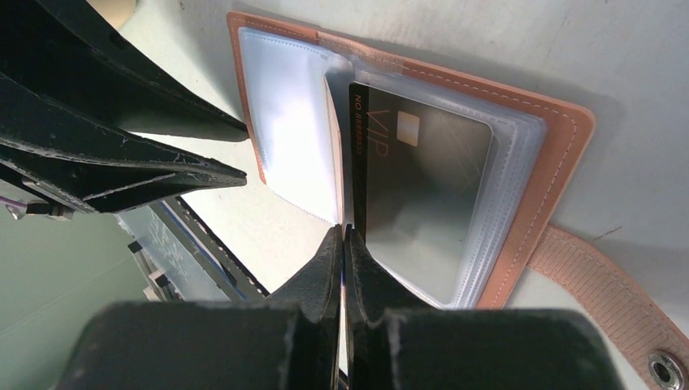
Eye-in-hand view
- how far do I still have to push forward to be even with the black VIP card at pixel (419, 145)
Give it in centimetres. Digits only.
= 1.1
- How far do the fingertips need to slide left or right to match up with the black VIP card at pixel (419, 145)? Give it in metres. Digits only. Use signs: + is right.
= 0.027
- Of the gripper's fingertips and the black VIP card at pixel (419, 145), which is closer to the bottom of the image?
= the gripper's fingertips
